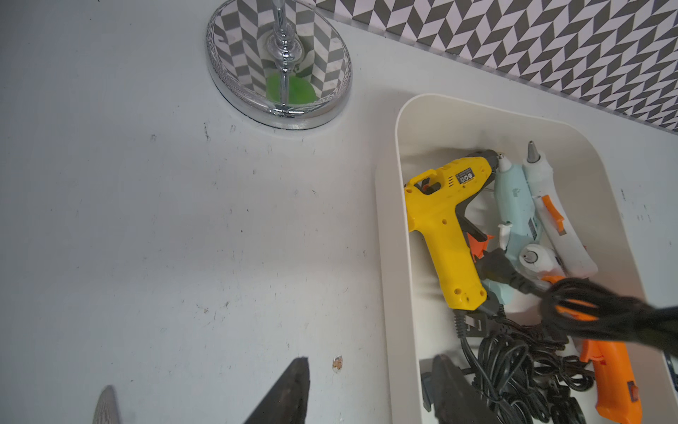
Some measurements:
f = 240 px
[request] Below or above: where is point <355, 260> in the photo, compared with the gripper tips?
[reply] Above.
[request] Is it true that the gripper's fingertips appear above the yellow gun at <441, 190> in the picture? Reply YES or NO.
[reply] NO.
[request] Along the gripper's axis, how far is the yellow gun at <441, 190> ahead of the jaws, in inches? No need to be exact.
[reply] 6
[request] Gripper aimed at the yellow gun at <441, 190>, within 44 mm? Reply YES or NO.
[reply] NO.
